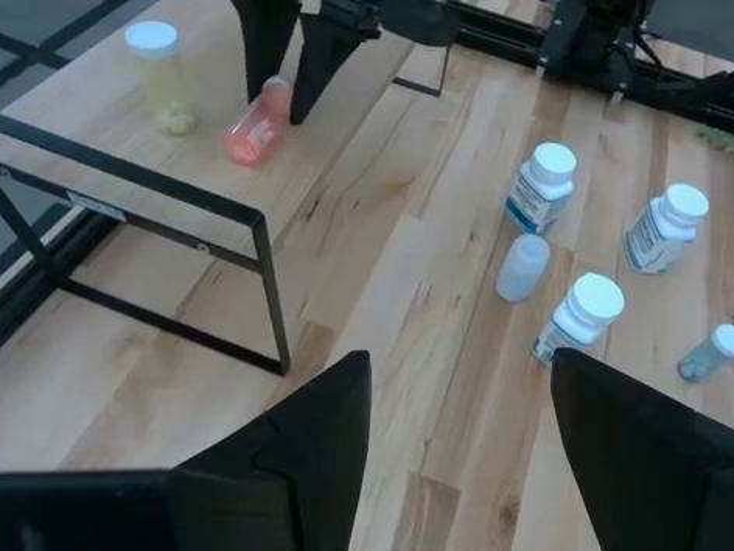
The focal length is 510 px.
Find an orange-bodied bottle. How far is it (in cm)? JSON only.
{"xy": [252, 137], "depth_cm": 31.2}
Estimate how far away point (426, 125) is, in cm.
58.9
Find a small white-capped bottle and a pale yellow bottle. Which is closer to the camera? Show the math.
Small white-capped bottle: at (661, 235), depth ≈ 46.3 cm
Pale yellow bottle: at (150, 36), depth ≈ 27.4 cm
Comparison: 27.4 < 46.3
Closer: pale yellow bottle
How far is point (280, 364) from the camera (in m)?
0.382
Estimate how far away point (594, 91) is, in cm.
67.8
